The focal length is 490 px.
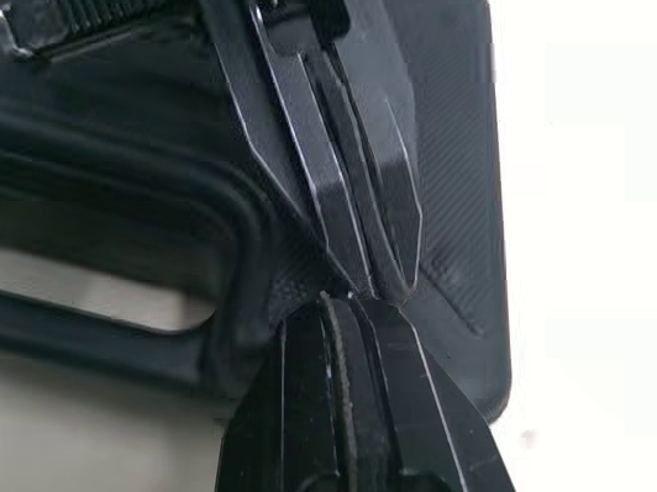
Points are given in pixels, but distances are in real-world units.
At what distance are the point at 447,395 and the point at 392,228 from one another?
0.039 metres

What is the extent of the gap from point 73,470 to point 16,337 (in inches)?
1.41

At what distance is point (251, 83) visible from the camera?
0.092 meters

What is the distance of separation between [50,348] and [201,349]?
3.4 cm

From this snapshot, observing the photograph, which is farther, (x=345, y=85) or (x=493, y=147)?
(x=493, y=147)

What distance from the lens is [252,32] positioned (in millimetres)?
93

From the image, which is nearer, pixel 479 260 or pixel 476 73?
pixel 479 260

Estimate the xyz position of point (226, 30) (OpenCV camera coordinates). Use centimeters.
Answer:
(-2.0, -4.2, 9.4)

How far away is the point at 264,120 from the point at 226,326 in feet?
0.147

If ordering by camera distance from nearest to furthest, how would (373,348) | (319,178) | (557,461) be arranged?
(373,348) → (319,178) → (557,461)

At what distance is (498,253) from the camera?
5.07 inches

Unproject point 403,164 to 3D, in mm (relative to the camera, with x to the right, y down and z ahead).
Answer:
(14, -16, 95)

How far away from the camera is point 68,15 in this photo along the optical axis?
10.1cm

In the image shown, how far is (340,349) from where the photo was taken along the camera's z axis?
0.068m

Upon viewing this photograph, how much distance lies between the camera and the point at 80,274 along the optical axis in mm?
133

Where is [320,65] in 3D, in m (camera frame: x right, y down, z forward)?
(-0.002, -0.034, 0.092)

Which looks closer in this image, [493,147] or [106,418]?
[106,418]

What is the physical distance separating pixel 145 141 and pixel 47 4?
0.033 metres

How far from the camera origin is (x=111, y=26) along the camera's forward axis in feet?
0.334

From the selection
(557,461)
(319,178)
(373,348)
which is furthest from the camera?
(557,461)

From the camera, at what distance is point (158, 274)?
13.5cm

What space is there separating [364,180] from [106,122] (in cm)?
6.3

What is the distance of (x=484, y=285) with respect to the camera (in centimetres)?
12.2
